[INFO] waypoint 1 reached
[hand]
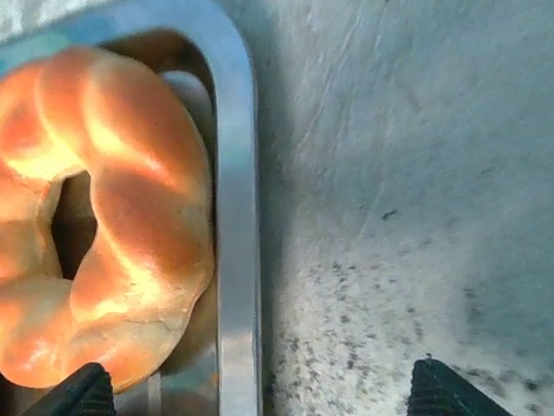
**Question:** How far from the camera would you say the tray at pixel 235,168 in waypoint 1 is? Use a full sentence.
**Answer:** The tray at pixel 235,168 in waypoint 1 appears at a camera distance of 12.9 cm.

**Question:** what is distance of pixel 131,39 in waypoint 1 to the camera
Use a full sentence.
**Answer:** The camera's distance to pixel 131,39 in waypoint 1 comes out to 15.0 cm.

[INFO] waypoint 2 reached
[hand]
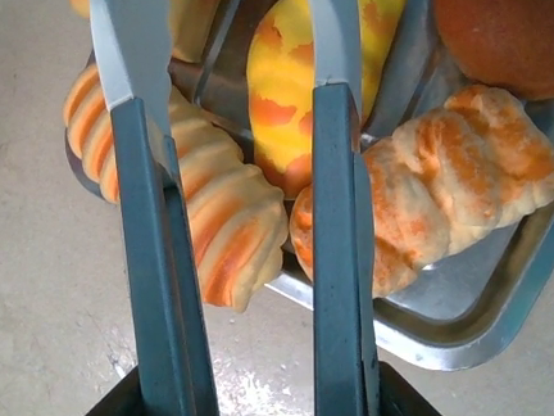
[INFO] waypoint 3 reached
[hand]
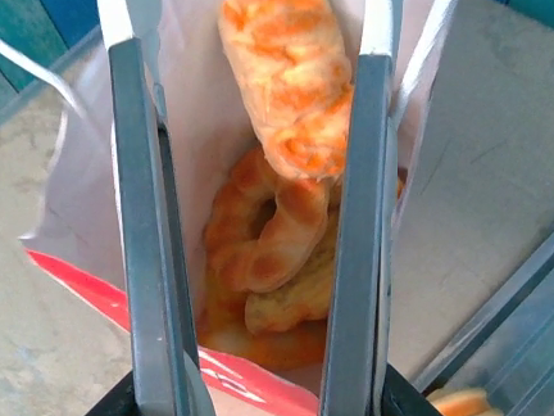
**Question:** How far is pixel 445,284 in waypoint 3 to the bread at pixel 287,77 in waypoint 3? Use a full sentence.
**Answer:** The bread at pixel 287,77 in waypoint 3 lies at a distance from pixel 445,284 in waypoint 3 of about 24.0 cm.

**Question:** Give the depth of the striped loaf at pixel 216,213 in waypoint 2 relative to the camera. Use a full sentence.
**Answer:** The camera is separated from the striped loaf at pixel 216,213 in waypoint 2 by 21.3 cm.

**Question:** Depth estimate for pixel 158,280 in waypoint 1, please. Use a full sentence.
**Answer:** The scene depth at pixel 158,280 in waypoint 1 is 12.1 cm.

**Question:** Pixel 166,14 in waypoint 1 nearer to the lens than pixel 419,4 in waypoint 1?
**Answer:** no

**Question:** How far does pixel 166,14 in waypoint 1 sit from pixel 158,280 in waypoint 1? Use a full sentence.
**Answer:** The 3D distance between pixel 158,280 in waypoint 1 and pixel 166,14 in waypoint 1 comes to 7.6 cm.

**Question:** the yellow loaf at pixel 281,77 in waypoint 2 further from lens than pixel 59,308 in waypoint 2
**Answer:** no

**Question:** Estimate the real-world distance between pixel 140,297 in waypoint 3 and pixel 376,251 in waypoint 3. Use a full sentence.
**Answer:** The vector from pixel 140,297 in waypoint 3 to pixel 376,251 in waypoint 3 has a length of 4.0 cm.

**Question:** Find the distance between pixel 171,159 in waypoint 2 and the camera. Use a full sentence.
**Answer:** As far as I can tell, pixel 171,159 in waypoint 2 is 9.5 cm from the camera.

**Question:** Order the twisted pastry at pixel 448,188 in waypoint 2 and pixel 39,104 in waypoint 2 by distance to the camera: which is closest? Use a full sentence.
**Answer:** For the twisted pastry at pixel 448,188 in waypoint 2 versus pixel 39,104 in waypoint 2, closer to the camera is the twisted pastry at pixel 448,188 in waypoint 2.

